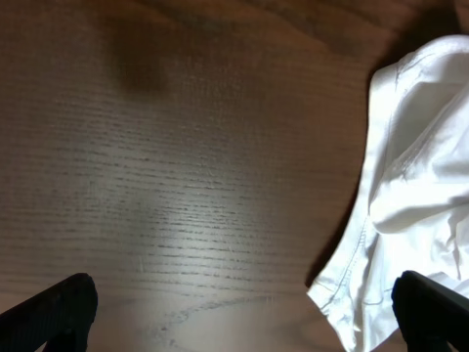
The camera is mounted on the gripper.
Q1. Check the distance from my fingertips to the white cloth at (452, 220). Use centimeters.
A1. 20.5 cm

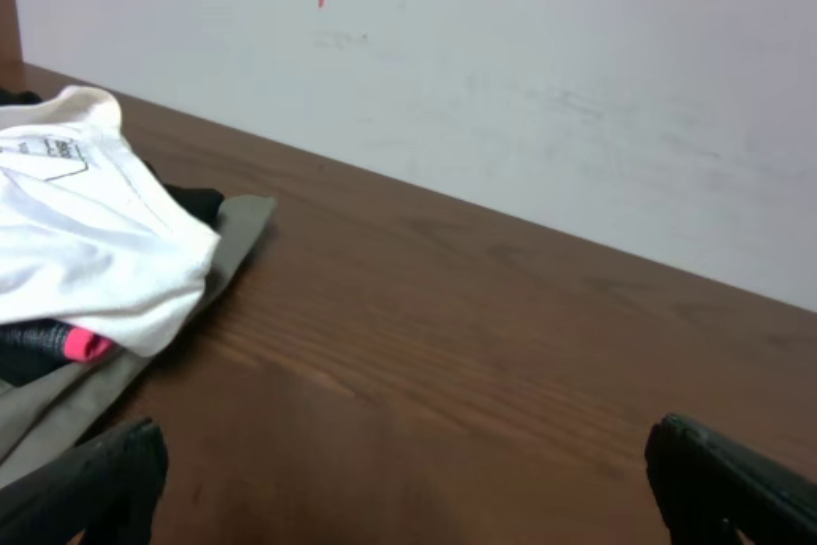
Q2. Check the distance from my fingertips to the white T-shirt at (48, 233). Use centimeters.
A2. 22.4 cm

